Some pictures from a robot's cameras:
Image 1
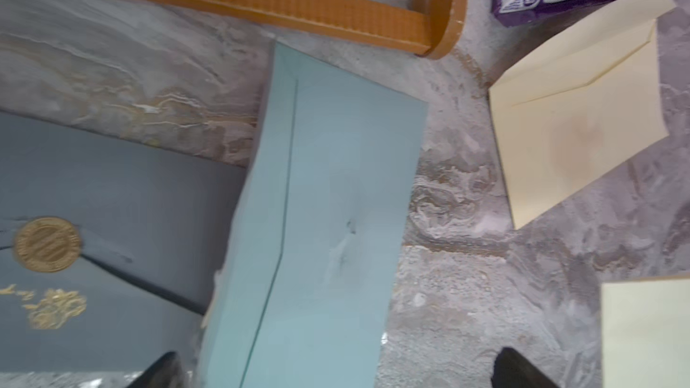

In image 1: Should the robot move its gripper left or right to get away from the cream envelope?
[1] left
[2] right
1
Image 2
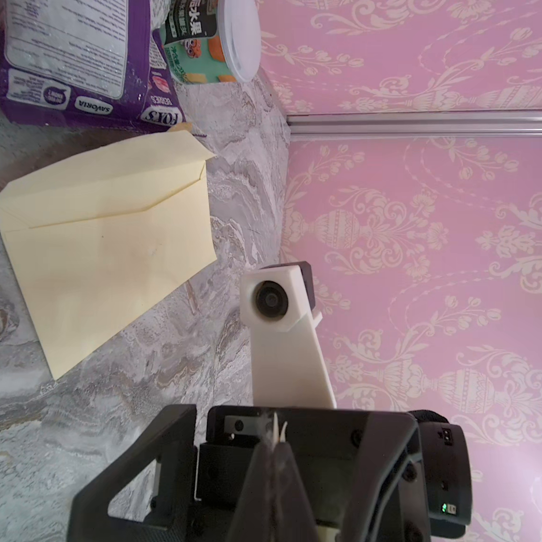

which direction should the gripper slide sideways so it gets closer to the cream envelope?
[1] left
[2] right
1
